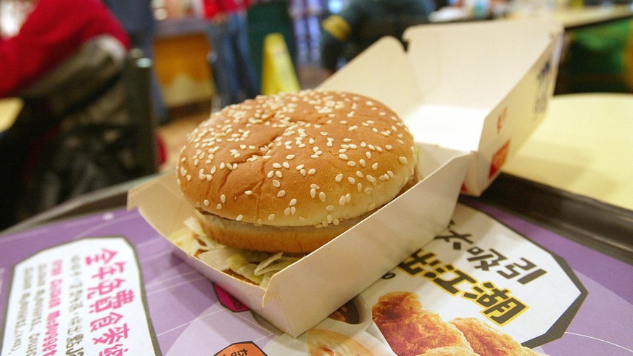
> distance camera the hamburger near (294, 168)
20.3cm.
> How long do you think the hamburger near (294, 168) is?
That's around 10.5cm.
